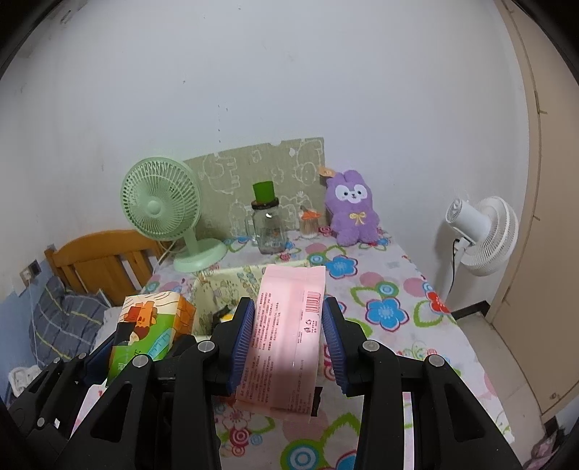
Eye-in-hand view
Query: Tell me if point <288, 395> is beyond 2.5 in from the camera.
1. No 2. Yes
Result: 2
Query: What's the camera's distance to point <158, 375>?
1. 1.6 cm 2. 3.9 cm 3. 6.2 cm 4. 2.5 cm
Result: 3
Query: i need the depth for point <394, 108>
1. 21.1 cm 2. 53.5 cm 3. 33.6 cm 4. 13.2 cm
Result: 2
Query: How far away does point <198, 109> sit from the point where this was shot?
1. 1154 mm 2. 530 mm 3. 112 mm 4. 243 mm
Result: 2
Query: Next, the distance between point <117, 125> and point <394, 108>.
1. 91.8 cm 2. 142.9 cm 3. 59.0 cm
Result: 1
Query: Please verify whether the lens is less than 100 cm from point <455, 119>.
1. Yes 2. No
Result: 1
